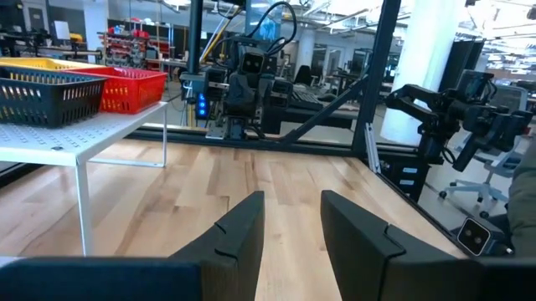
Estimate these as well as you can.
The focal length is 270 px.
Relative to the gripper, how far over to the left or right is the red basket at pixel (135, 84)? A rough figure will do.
Left by 0.21 m.
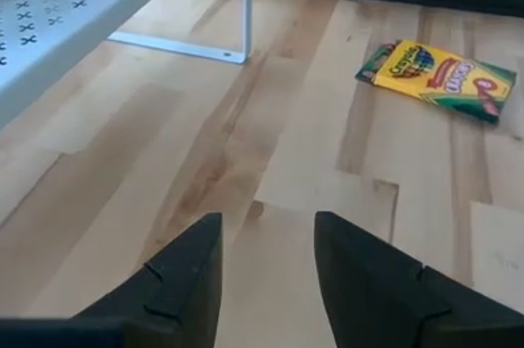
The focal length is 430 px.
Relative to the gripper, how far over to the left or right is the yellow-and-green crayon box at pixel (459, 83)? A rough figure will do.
Right by 0.17 m.
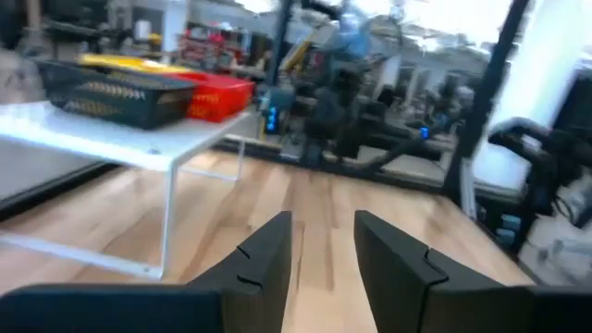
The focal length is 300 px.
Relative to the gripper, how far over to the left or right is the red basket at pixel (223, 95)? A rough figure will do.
Left by 0.12 m.
